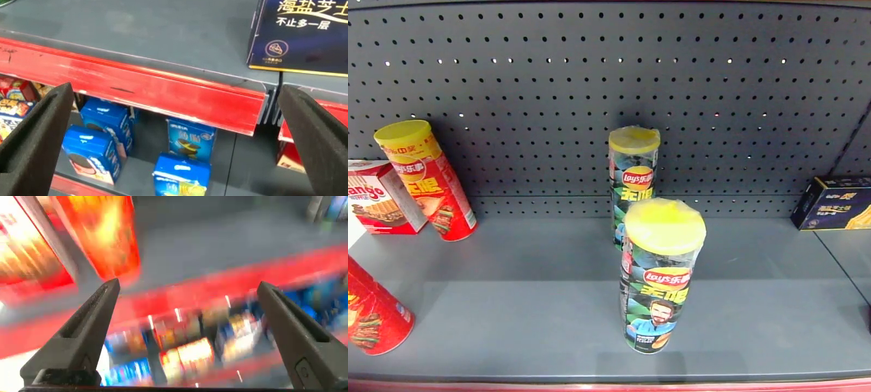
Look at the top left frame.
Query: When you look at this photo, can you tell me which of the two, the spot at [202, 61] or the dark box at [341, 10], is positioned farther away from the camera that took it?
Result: The spot at [202, 61].
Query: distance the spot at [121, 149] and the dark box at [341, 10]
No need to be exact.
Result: About 48 centimeters.
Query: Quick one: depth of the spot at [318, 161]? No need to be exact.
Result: About 10 centimeters.
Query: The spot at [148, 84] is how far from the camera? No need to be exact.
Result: About 25 centimeters.
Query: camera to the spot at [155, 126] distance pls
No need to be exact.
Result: About 66 centimeters.
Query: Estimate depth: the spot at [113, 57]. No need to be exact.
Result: About 26 centimeters.
